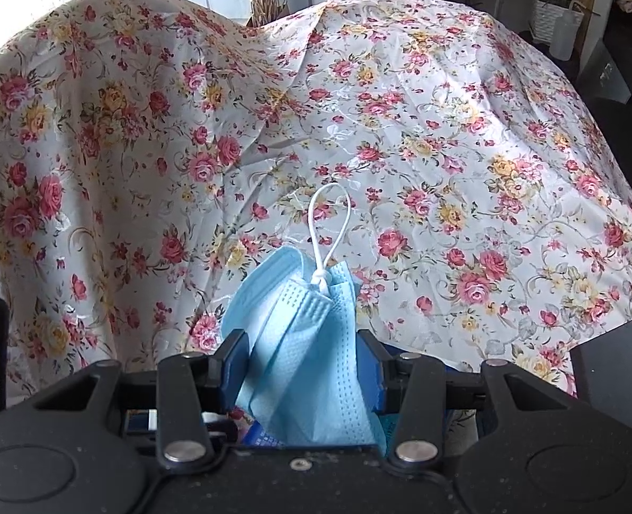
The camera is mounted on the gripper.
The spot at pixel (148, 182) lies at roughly 299 millimetres from the camera.
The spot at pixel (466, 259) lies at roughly 298 millimetres from the camera.
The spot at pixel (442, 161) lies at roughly 358 millimetres from the camera.
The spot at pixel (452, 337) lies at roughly 264 millimetres from the camera.
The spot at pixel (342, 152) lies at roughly 376 millimetres from the camera.
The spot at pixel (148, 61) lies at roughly 312 millimetres from the camera.
